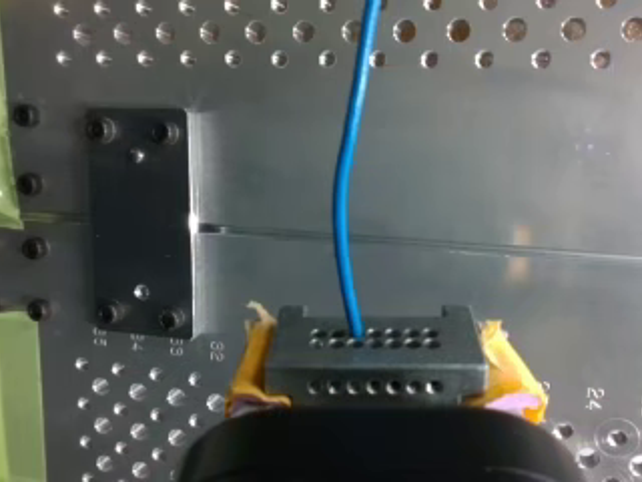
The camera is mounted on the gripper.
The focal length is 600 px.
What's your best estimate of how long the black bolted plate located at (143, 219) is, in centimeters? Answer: 9.8 centimeters
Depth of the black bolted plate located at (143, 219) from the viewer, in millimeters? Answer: 264 millimeters
